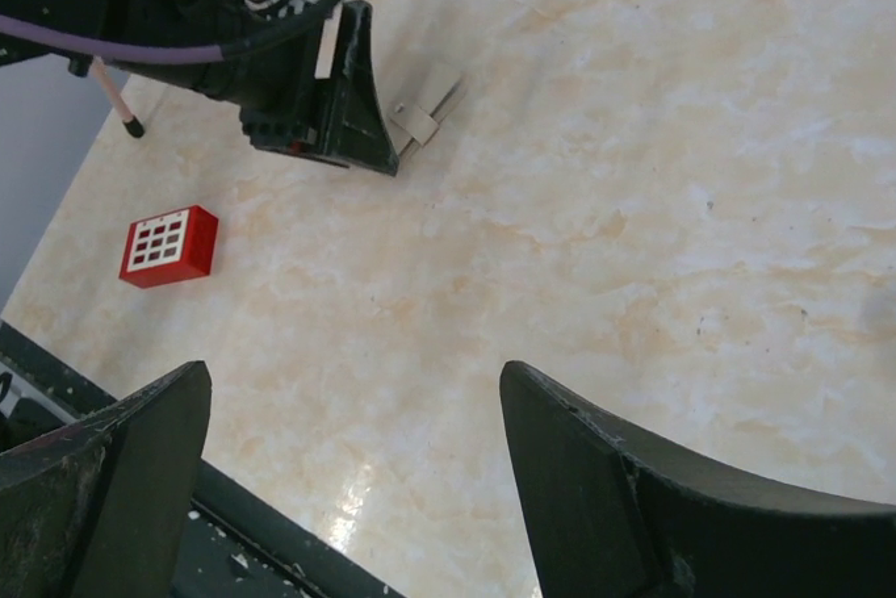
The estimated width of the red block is 6.9 cm.
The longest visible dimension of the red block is 9.9 cm.
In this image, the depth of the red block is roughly 55.0 cm.
